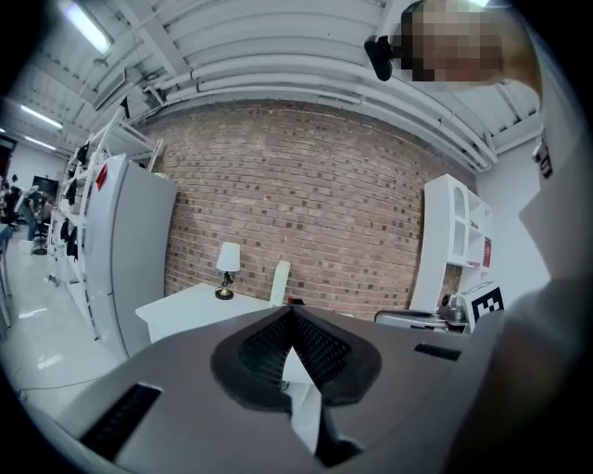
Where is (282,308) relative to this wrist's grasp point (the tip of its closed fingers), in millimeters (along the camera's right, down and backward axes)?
(-18, 2, 10)

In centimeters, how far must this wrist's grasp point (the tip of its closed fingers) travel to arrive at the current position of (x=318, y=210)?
96.7

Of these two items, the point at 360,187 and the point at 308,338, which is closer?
the point at 308,338

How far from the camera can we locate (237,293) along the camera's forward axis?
1.007 metres

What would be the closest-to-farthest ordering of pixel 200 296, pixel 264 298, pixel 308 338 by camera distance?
pixel 308 338
pixel 200 296
pixel 264 298

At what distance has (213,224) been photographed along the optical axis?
103.1cm

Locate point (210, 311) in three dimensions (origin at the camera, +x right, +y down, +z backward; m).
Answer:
(-0.478, 0.428, -0.666)

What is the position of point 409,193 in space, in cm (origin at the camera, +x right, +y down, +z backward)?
(103.4, -39.4, -103.6)

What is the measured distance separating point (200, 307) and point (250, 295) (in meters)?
0.398

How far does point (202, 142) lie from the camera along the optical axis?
1063 millimetres

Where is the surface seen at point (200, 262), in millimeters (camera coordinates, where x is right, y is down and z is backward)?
(-783, 218, -1020)

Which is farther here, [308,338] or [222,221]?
[222,221]

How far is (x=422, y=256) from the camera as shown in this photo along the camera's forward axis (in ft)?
3.018

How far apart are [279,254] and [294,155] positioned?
80.6cm

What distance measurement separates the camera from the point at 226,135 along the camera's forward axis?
1.063 metres

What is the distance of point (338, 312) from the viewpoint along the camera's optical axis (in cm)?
99.5

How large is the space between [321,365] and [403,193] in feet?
4.686

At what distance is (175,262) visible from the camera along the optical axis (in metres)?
1.020

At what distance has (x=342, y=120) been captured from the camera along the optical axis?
3.511 feet

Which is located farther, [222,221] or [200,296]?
[222,221]

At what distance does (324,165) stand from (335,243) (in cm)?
63.0

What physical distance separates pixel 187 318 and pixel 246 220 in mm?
746

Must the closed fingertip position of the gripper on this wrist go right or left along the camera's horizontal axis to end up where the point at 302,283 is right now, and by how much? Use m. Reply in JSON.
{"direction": "right", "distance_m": 0.046}

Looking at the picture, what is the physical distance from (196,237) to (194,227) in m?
0.093

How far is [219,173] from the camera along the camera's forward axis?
3.437 feet

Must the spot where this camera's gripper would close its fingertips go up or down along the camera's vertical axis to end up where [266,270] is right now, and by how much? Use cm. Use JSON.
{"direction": "down", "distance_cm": 20.6}

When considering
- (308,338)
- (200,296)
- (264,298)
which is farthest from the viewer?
(264,298)
